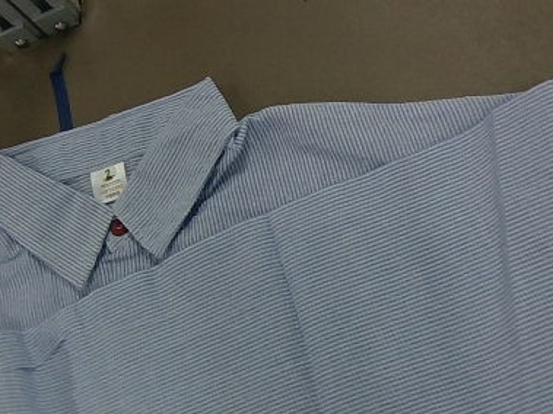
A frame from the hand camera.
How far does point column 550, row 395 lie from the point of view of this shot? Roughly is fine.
33 centimeters
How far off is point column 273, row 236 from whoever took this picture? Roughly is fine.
41 centimeters
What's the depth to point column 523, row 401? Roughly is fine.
34 centimeters
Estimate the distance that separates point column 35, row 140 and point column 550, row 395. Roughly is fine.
37 centimeters
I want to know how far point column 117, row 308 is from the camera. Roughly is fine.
42 centimeters
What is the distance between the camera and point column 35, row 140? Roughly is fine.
48 centimeters
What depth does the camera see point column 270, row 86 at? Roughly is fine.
44 centimeters
